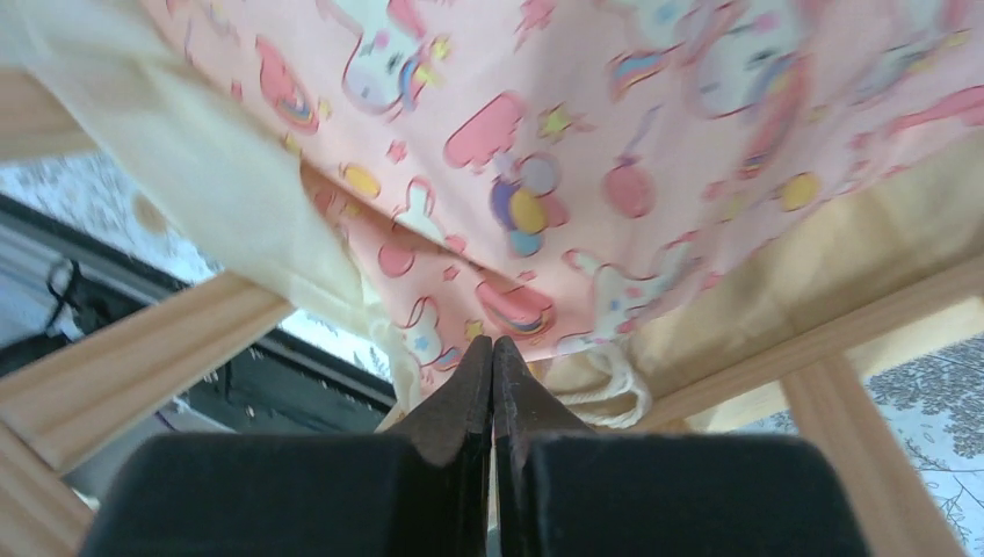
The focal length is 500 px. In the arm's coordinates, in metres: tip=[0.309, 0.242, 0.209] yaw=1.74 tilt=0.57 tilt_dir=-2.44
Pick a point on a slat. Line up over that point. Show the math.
Slat: pixel (77, 397)
Going straight down, the gripper lands at: (531, 288)
Error right in the picture: about -0.097 m
Error up in the picture: about -0.002 m
Picture right, in the arm's axes = (cos(yaw), sin(yaw)) = (cos(1.74), sin(1.74)) = (-0.168, 0.986)
Picture up, in the arm's axes = (-sin(yaw), cos(yaw)) = (-0.986, -0.168)
Move = error right * picture right + error up * picture up = -0.097 * (-0.168, 0.986) + (-0.002) * (-0.986, -0.168) = (0.018, -0.095) m
New position = tip + move = (0.309, 0.242) + (0.018, -0.095) = (0.327, 0.147) m
Length of the move = sqrt(0.018^2 + (-0.095)^2) = 0.097 m
Lined up already (within 0.02 m)? 0.097 >= 0.02, so no
